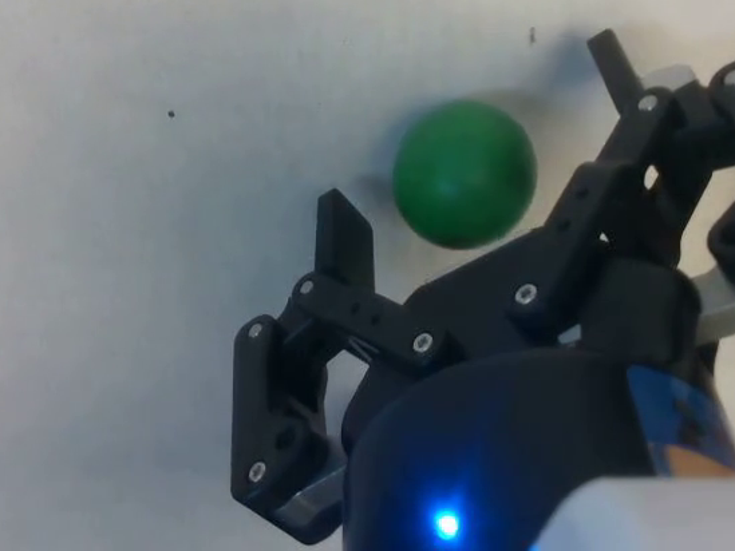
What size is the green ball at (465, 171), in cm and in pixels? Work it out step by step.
Real span ≈ 4.3 cm
Edge pixels: (465, 102), (465, 248)
Span in the image = 248 - 102 = 146 px
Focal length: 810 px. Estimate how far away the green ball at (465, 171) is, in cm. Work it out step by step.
Depth = focal length × real span / span in the image = 810 × 4.3 / 146 = 23.9 cm
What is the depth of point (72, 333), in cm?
32.4
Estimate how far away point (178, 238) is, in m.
0.29
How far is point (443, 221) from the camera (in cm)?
23.2
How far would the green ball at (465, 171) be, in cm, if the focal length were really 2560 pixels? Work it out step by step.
Depth = focal length × real span / span in the image = 2560 × 4.3 / 146 = 75.4 cm
